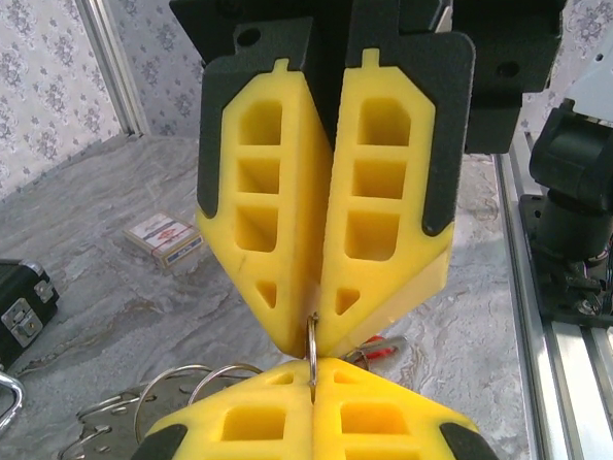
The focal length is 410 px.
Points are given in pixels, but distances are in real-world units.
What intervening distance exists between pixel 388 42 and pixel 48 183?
0.724m

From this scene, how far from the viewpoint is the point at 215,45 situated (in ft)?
0.369

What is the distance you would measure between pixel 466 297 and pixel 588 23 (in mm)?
444

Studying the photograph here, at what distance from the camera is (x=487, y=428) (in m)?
0.282

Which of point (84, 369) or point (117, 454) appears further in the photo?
point (84, 369)

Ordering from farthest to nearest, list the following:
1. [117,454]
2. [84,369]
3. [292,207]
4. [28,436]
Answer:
[84,369] → [28,436] → [117,454] → [292,207]

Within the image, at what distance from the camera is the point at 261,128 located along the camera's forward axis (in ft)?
0.320

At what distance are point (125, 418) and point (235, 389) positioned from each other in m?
0.283

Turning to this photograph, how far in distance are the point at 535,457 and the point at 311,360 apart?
26.5cm

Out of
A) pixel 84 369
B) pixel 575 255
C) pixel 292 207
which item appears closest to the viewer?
pixel 292 207

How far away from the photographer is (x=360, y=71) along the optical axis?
0.085 metres

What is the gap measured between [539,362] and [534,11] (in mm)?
302

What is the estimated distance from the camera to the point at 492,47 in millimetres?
105

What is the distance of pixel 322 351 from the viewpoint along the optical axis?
8.7cm

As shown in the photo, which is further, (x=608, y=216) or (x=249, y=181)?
(x=608, y=216)

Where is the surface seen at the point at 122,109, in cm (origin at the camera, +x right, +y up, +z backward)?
(-39.0, 25.4, -84.9)

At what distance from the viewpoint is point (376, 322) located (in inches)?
3.43

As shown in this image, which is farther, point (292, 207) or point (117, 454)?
point (117, 454)

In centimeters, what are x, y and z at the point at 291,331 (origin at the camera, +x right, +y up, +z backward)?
(-0.3, -2.2, -8.8)

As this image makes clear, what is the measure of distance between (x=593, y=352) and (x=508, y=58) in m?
0.318

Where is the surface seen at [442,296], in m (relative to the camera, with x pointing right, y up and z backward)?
(0.130, -0.063, -0.385)

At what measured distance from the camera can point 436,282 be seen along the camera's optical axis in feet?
0.284

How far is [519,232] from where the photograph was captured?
45.4 centimetres
